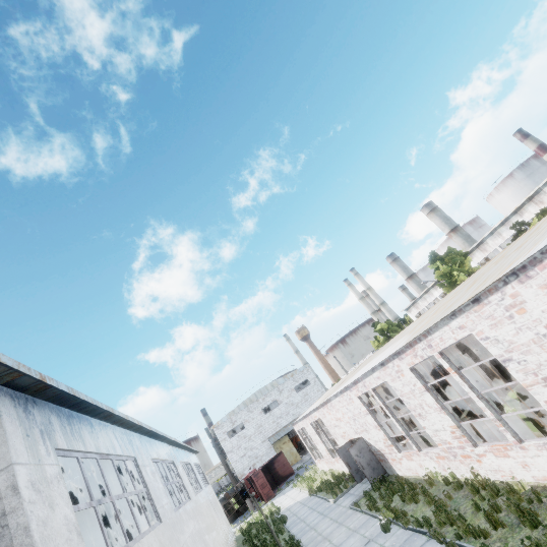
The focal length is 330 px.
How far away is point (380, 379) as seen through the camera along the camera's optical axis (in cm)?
1441

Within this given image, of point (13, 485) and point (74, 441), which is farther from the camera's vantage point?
point (74, 441)

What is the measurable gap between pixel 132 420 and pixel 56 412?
185 inches

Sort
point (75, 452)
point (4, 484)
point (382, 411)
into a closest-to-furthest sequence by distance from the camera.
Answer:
point (4, 484) < point (75, 452) < point (382, 411)

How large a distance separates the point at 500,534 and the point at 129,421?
10.9 metres

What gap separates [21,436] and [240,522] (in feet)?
123

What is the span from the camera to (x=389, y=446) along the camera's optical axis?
54.2ft

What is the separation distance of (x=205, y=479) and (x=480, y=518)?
26.8 metres

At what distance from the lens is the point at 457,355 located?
14.1 m

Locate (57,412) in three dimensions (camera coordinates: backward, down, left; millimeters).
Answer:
(-6340, 2870, 4440)

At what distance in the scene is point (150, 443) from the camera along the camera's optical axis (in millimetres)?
13598

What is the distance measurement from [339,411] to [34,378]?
18.5 metres

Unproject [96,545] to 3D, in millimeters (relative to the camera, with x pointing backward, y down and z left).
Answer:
(-27263, 24326, 15841)

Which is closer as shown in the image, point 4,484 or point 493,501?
point 4,484

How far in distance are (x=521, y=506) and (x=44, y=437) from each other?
37.4 feet

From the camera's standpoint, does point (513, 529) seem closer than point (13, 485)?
No

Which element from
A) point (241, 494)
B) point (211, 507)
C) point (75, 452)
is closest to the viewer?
point (75, 452)

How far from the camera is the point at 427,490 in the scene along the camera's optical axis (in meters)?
12.6

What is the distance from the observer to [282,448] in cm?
4816

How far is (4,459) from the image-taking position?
4.20 metres

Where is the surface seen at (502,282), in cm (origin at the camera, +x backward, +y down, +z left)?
(-786, 24, -531)

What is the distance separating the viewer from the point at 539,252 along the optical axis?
22.8 ft

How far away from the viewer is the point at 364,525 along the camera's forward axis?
14.1 m
